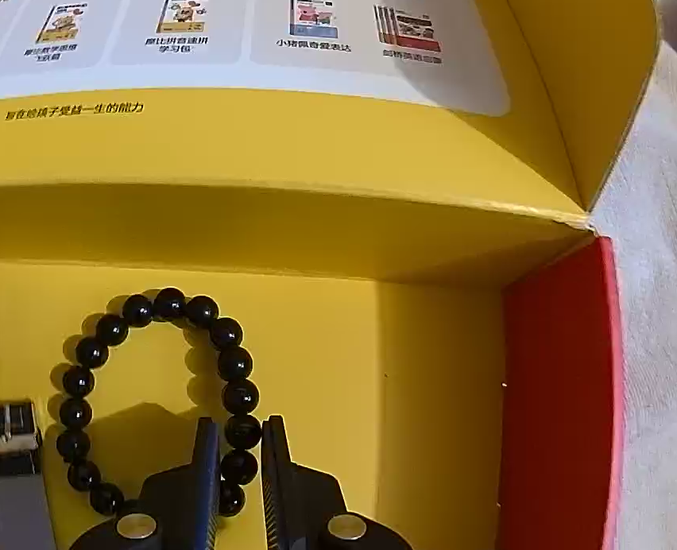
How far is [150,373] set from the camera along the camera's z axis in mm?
133

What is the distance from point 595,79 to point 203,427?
0.125m

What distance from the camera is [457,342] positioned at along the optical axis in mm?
151

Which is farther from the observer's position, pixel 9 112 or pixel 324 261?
pixel 324 261

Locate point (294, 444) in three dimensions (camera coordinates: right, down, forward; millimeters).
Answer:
(-12, 48, 134)

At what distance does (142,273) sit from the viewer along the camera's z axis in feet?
0.461

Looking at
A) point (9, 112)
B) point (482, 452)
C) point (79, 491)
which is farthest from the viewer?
point (482, 452)

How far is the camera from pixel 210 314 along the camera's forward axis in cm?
13.5

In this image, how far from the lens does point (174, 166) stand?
0.099 meters

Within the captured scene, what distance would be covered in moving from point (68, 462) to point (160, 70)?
0.360ft

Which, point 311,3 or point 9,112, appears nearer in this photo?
point 9,112

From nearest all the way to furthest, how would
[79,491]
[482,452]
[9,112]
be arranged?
[9,112] < [79,491] < [482,452]

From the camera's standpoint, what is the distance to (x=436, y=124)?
0.114 m

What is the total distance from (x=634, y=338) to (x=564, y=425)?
7.4 cm

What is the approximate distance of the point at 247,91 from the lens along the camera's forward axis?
10.9 centimetres

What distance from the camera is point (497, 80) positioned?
124 mm

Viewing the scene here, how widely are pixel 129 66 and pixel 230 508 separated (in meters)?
0.120

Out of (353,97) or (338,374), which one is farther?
(338,374)

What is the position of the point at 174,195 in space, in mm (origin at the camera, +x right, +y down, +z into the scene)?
(-36, -18, 103)

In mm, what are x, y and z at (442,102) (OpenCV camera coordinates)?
(27, -43, 117)

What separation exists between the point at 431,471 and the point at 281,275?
0.075 m

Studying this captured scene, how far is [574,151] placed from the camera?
116 millimetres

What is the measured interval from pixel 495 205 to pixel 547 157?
2.4 cm
